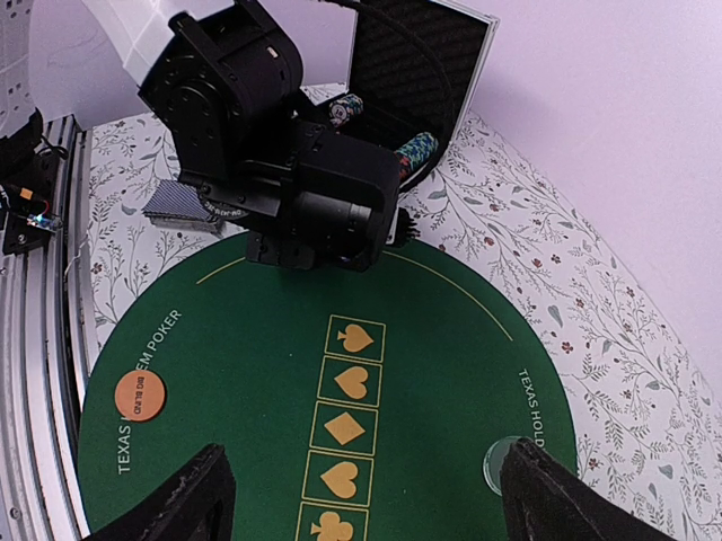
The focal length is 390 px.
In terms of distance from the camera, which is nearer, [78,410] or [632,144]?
[78,410]

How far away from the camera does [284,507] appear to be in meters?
0.260

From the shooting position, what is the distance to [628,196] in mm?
485

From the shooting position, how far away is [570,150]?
0.558m

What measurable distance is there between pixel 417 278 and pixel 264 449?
0.241 metres

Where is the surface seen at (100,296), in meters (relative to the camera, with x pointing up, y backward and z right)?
(-0.029, -0.336, -0.273)

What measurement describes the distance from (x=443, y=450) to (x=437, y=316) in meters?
0.142

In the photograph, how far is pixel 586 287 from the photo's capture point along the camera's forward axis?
0.472 m

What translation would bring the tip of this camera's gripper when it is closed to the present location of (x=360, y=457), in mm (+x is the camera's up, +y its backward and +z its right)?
(-106, -204, -3)

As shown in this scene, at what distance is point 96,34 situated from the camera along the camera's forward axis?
0.435 m

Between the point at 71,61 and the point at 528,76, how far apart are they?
78.6cm

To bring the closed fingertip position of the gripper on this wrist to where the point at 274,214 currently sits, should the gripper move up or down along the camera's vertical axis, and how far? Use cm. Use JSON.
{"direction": "up", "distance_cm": 8.4}

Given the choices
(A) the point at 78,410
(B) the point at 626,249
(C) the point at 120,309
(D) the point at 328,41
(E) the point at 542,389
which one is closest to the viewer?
(A) the point at 78,410

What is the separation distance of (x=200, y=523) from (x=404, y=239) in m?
0.285

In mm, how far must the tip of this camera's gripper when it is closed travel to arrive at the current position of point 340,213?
143

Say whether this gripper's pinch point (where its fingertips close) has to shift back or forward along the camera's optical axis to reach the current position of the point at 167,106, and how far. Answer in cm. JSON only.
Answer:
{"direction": "forward", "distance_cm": 7.6}

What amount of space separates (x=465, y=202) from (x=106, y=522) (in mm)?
559

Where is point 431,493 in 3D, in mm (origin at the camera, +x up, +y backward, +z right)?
(-191, -286, 59)

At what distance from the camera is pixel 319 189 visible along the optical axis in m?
0.207

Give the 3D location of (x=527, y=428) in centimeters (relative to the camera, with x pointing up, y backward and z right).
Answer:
(-15.8, -33.4, 16.3)

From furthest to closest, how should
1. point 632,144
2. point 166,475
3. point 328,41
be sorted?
1. point 328,41
2. point 632,144
3. point 166,475

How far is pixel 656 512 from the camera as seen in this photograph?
0.937ft

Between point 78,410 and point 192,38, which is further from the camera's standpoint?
point 78,410

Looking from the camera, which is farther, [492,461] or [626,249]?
[626,249]

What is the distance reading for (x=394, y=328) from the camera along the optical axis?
1.249 feet

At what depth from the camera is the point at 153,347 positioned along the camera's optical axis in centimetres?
31.7

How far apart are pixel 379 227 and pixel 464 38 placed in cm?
36.3
